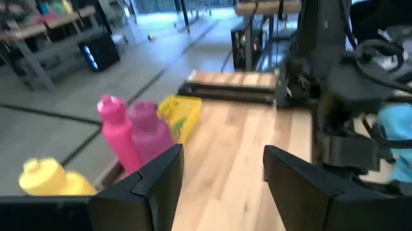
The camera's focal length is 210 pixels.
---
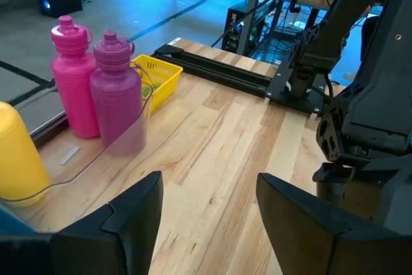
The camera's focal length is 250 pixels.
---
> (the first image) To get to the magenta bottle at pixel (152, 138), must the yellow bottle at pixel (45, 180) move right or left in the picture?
right
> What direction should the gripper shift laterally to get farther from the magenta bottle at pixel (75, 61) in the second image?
right
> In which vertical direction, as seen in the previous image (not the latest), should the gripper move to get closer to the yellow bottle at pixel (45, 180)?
down
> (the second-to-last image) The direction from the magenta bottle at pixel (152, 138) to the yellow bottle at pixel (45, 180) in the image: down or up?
down
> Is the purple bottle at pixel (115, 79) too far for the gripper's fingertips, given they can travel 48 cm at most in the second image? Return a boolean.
False
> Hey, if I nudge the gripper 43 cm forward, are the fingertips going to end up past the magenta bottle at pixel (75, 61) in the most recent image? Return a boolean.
True
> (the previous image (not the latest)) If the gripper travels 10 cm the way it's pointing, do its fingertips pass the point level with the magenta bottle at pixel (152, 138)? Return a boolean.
False
